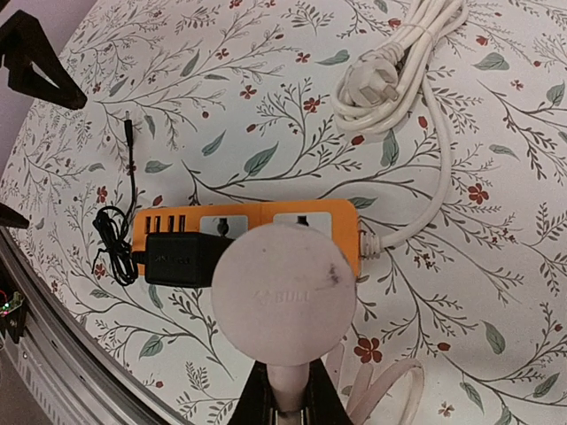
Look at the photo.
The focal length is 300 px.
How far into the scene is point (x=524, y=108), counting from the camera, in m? around 0.168 metres
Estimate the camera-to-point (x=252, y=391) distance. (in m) around 0.069 metres
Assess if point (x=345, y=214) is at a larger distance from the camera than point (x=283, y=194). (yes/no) no
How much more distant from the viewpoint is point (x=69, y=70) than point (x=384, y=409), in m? around 0.212 metres
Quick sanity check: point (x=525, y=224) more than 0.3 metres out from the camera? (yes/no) no
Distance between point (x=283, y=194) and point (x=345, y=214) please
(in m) around 0.060 metres
